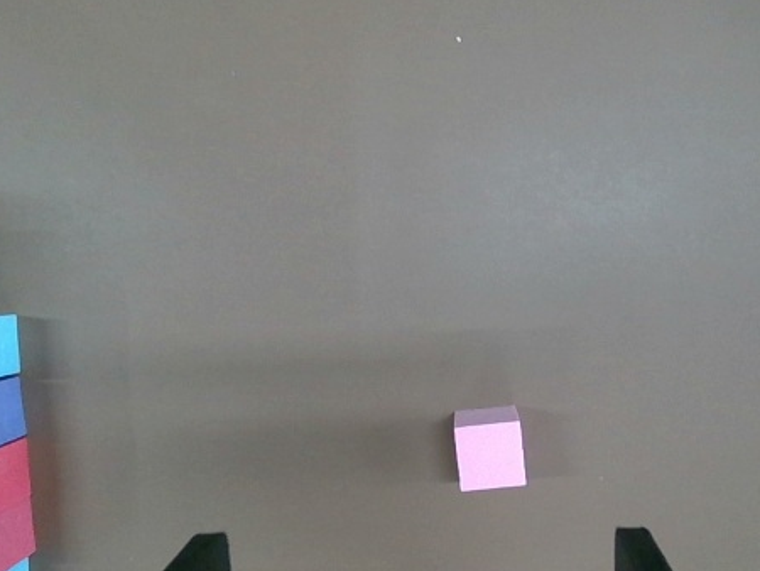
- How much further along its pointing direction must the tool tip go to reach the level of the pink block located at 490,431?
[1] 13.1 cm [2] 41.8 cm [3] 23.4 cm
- 2
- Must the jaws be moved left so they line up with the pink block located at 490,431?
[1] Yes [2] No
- 2
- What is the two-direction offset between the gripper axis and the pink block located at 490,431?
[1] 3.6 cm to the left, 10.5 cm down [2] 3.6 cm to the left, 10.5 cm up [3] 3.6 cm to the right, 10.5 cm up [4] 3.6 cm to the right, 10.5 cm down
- 4
